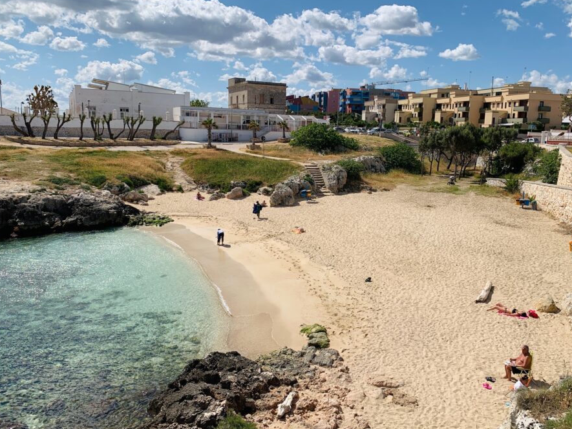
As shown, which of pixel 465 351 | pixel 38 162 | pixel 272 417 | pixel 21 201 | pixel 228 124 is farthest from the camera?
pixel 228 124

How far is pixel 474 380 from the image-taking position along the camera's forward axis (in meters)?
12.1

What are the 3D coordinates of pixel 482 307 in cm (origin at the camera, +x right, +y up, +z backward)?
(768, -365, -1652)

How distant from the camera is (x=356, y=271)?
819 inches

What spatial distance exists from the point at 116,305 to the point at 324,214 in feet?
57.5

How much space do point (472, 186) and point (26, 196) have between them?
127 ft

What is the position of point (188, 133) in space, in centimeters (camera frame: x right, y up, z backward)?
(-1553, 1294, -6897)

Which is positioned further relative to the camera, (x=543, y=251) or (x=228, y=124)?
(x=228, y=124)

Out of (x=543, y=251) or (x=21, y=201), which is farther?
(x=21, y=201)

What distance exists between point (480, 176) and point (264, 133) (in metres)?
36.7

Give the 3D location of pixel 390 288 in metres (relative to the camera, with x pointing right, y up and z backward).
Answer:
(4.60, -3.25, -18.71)

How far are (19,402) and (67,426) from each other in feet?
6.38

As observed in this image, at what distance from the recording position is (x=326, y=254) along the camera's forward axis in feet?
76.9

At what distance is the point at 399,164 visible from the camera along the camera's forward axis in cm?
5039

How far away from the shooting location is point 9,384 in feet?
41.8

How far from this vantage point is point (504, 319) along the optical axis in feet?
51.0

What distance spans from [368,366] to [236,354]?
4100 mm

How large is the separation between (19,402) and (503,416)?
12740 mm

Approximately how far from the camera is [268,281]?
20174 millimetres

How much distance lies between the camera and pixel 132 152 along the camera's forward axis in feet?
163

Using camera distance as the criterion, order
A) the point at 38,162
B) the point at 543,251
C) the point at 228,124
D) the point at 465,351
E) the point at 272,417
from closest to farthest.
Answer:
the point at 272,417 < the point at 465,351 < the point at 543,251 < the point at 38,162 < the point at 228,124

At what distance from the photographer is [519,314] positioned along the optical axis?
15.7 meters

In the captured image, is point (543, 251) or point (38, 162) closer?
point (543, 251)
